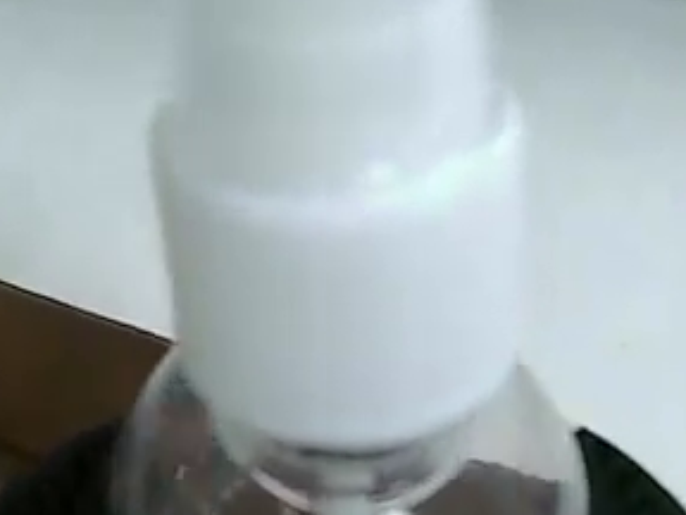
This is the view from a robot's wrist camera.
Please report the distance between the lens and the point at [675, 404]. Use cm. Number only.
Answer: 19.7
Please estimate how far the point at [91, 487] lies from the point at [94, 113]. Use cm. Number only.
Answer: 13.0
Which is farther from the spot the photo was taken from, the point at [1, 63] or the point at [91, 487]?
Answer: point at [1, 63]
